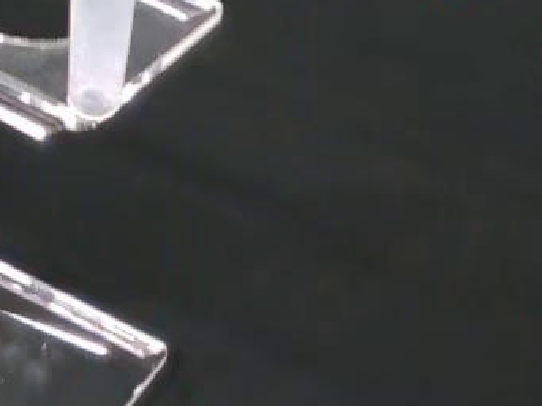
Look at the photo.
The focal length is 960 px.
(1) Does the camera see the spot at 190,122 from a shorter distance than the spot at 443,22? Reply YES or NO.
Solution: YES
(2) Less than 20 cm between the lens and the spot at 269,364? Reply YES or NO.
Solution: NO
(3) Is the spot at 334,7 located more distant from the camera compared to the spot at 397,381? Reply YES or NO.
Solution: YES
